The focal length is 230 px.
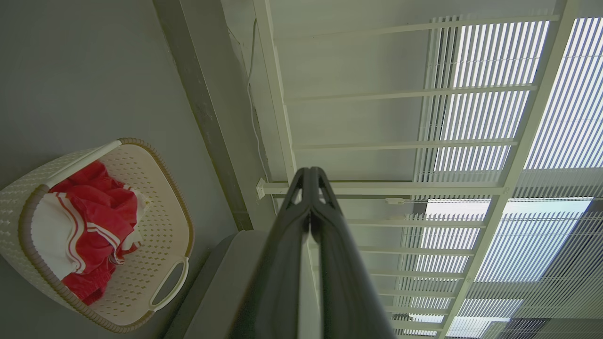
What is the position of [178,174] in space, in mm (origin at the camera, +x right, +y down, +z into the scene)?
(-345, 38, 647)

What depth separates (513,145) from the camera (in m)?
0.77

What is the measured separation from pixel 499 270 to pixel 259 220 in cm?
134.5

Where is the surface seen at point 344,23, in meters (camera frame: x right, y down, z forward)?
(0.161, -0.506, 0.834)

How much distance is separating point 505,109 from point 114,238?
1122 mm

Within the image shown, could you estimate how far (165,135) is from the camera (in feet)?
1.98

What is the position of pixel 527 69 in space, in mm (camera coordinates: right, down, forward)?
(721, -289, 684)

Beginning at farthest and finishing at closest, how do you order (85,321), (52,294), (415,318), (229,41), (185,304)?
(415,318) > (229,41) > (185,304) > (85,321) > (52,294)

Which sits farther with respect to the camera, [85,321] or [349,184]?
[349,184]

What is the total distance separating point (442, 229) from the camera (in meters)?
1.06

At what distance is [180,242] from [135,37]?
1.580 feet

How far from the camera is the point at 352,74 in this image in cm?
92.9

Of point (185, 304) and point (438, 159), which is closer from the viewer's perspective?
point (185, 304)

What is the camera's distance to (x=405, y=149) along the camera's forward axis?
3.321 ft

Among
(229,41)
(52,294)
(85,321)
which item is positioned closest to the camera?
(52,294)

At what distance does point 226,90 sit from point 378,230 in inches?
38.18

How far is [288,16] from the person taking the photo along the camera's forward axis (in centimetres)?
84.9

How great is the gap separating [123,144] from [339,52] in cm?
80.3

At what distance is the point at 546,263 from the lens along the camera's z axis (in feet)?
3.74

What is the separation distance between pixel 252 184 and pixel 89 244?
0.63 m

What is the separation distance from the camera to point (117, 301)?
38.9cm

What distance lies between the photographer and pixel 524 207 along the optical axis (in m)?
1.02
